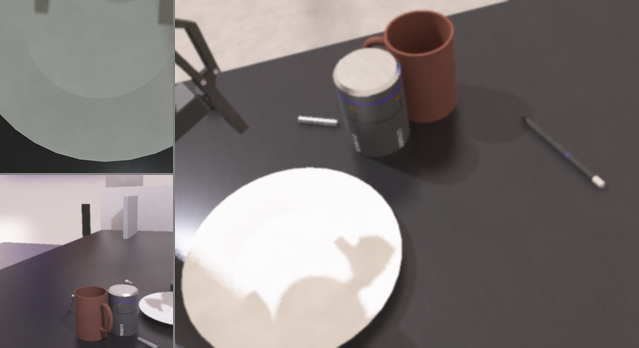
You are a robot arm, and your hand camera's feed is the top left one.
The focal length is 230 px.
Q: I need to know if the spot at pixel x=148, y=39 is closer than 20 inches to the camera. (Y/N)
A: Y
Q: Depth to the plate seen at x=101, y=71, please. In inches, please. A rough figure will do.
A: 8 inches
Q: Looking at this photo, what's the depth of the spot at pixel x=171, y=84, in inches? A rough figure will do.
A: 7 inches
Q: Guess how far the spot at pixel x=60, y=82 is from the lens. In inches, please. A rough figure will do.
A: 8 inches
